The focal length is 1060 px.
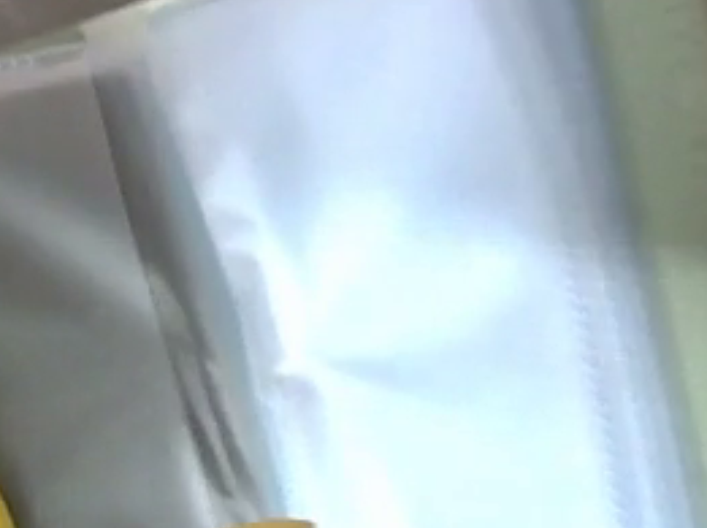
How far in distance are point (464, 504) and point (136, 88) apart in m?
0.077

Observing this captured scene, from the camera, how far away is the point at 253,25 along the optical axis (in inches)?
5.64

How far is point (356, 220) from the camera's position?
0.140 m

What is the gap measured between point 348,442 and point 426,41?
0.058 metres

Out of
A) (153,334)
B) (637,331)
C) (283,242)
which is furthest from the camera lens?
(153,334)

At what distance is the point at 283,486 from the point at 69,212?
0.173ft

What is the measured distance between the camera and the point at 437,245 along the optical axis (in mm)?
134

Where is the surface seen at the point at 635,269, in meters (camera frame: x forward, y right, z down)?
(0.124, 0.034, 0.001)

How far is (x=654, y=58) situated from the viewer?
0.379 feet

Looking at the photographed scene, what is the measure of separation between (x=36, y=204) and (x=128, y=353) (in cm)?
2.7

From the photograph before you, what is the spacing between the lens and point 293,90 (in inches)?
5.57

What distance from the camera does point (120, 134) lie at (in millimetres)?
167

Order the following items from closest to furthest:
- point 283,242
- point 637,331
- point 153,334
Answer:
1. point 637,331
2. point 283,242
3. point 153,334

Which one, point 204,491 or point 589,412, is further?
point 204,491

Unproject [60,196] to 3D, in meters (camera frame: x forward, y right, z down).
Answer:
(0.170, -0.044, -0.011)

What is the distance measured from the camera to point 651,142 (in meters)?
0.119

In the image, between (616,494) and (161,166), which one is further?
(161,166)

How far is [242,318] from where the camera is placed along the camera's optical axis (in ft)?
0.528

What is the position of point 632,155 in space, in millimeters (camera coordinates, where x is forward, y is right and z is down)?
(121, 33, -13)

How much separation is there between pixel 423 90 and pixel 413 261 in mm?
22

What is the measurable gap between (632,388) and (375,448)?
40mm

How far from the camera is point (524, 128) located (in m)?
0.124

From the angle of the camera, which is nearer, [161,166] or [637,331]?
[637,331]
